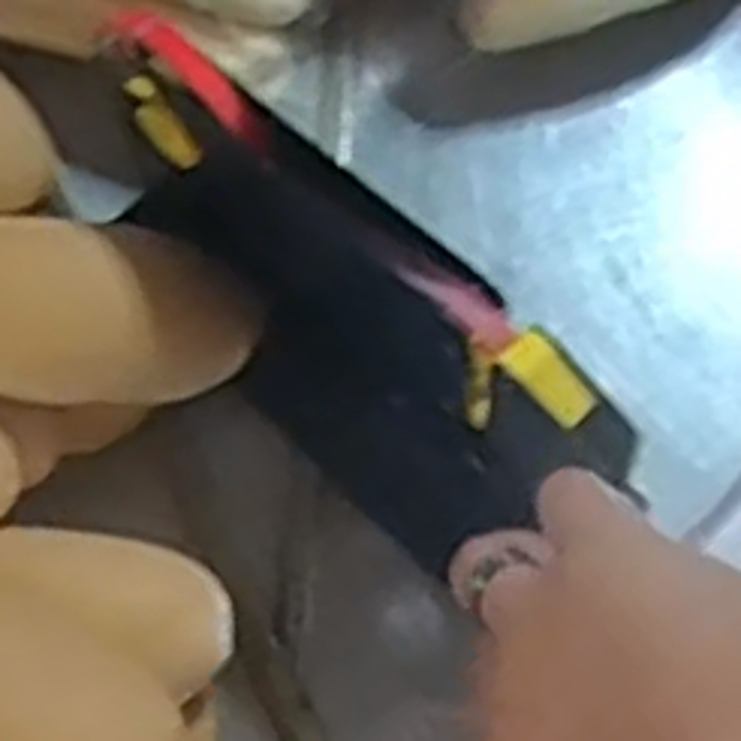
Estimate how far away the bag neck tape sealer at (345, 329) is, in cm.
54.8
